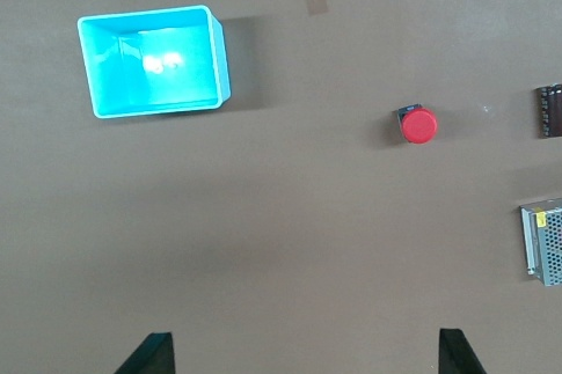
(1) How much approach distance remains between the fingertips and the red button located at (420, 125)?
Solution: Estimated 329 millimetres.
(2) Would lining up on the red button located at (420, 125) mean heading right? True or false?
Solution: True
